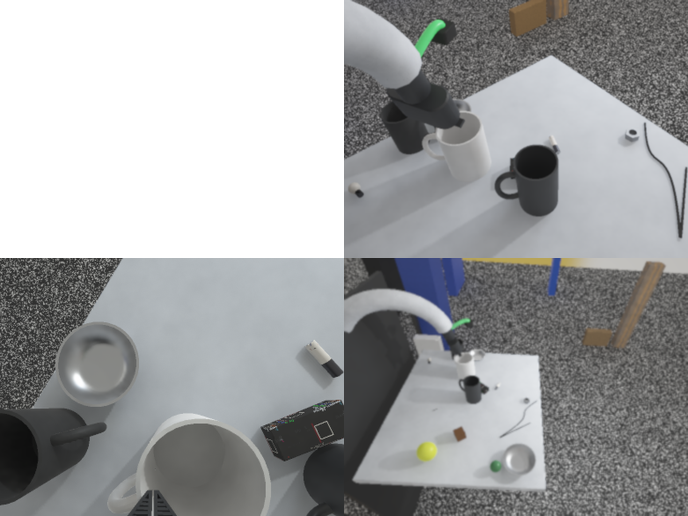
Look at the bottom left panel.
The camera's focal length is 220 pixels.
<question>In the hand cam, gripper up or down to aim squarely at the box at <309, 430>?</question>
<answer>up</answer>
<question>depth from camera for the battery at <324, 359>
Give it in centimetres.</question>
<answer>22.7 cm</answer>
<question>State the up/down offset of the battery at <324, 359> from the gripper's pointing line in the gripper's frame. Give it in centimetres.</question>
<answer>up 8.0 cm</answer>
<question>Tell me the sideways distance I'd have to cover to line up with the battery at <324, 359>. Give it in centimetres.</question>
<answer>right 17.7 cm</answer>
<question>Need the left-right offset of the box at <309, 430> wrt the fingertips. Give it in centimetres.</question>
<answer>right 15.1 cm</answer>
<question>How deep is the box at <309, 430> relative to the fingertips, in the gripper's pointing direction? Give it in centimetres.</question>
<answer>8.1 cm</answer>
